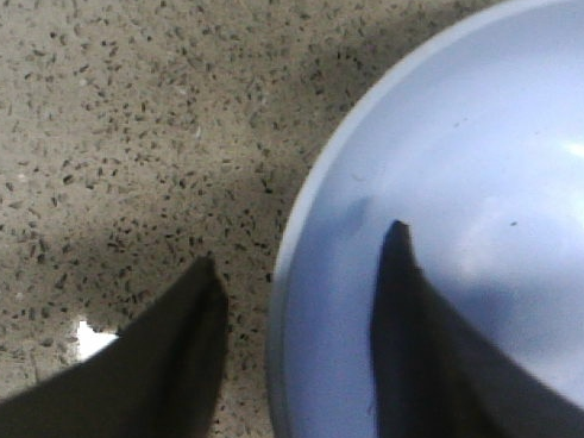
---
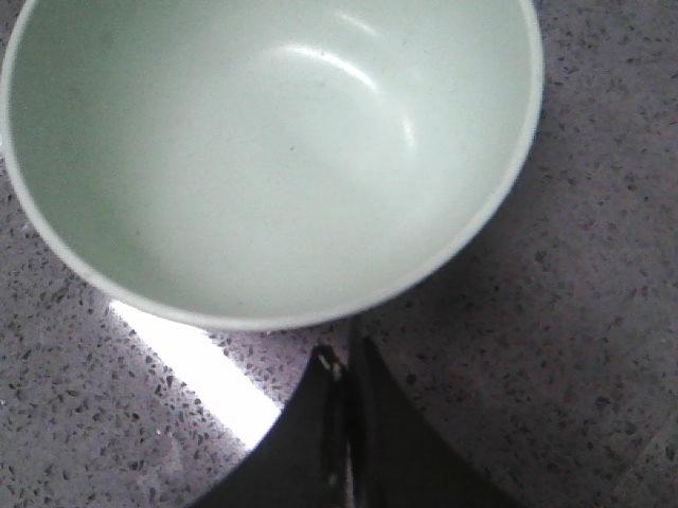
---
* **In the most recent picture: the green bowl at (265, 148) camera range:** 18 centimeters.
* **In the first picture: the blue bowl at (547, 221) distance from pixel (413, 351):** 7 centimeters.
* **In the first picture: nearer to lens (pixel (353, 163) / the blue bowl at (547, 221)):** Pixel (353, 163).
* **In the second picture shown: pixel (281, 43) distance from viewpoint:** 18 centimeters.
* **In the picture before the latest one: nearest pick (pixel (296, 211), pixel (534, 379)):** Pixel (534, 379).
